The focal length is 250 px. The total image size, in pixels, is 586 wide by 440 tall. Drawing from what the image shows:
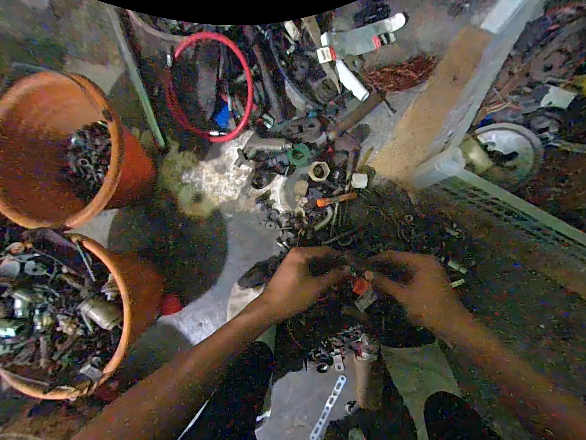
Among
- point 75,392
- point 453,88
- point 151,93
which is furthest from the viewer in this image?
point 151,93

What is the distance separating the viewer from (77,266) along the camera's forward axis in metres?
0.371

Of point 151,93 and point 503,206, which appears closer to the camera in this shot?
point 503,206

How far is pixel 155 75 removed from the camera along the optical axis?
1.665ft

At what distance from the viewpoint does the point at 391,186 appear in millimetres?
467

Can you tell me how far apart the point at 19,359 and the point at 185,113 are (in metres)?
0.488

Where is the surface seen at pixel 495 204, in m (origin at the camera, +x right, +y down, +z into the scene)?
(0.328, -0.025, 0.403)

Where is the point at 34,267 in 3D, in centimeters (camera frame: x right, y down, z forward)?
(-38.0, 7.0, 36.5)

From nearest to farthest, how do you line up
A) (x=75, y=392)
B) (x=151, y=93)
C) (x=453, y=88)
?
1. (x=75, y=392)
2. (x=453, y=88)
3. (x=151, y=93)

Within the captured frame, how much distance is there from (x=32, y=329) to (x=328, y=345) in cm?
47.5

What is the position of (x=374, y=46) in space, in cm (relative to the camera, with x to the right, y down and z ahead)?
(15.5, -33.0, 47.5)

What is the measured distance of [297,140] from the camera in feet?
1.534

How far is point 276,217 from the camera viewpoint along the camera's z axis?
1.626ft

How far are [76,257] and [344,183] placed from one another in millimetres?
449

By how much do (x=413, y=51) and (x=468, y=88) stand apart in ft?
0.403

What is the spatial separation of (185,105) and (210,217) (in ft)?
0.756

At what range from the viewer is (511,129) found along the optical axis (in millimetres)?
339

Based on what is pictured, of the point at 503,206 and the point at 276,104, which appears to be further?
the point at 276,104

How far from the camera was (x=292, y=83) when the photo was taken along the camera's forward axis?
47.9cm

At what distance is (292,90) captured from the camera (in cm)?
48.0

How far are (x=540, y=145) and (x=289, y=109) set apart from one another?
0.386 metres

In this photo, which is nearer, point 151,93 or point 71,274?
point 71,274

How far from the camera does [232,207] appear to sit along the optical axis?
1.689 feet
